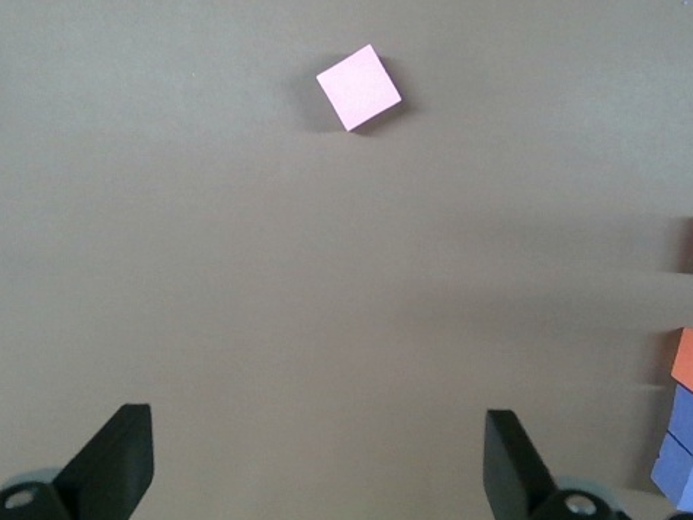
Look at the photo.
**Question:** Which direction along each gripper axis, and how far, to get the fingertips on the pink block at x=358, y=86?
**Answer:** 1.3 cm to the right, 16.0 cm up, 38.9 cm forward

